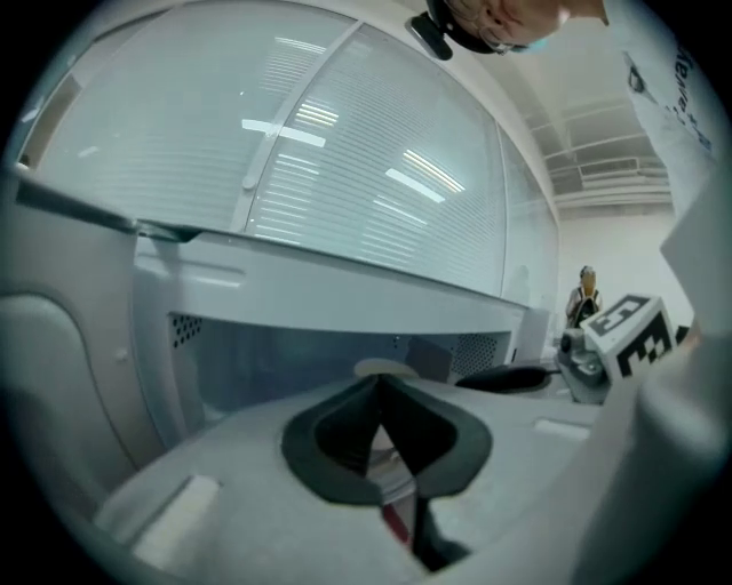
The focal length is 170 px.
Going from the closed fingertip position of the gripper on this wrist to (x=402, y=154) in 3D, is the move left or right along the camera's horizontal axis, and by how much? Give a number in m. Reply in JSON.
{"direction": "right", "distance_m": 0.107}

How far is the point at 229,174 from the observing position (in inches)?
11.15

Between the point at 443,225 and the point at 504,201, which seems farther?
the point at 504,201

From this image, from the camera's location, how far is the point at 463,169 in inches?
25.89

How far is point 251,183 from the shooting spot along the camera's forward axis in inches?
12.10

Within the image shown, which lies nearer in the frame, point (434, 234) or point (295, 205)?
point (295, 205)

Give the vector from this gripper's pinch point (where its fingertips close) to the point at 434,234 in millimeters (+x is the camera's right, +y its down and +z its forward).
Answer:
(228, -260, 475)

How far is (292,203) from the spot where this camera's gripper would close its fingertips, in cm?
41.9

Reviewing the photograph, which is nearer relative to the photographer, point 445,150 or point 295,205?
point 295,205

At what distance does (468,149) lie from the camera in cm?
67.6

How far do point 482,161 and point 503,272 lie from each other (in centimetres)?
66.1

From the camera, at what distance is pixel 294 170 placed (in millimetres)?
361

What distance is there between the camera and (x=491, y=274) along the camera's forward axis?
0.801m

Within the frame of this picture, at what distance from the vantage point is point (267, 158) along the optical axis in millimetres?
314

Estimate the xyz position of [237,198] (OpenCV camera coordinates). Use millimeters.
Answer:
(-290, -207, 298)

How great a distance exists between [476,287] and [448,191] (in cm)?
44.8

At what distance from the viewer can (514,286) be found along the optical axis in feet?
3.175

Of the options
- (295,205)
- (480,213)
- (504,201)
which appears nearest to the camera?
(295,205)

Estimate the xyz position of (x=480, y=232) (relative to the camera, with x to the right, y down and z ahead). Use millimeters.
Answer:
(546, -289, 732)

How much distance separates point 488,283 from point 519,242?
23.31 inches

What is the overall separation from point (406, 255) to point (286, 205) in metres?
0.372

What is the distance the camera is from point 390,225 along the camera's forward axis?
500 millimetres

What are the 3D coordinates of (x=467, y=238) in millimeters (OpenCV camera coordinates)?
(432, -235, 681)

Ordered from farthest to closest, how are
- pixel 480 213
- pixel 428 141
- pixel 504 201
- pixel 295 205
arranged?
pixel 504 201, pixel 480 213, pixel 428 141, pixel 295 205

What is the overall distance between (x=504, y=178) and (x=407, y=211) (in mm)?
1000

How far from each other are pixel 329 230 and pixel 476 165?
898 millimetres
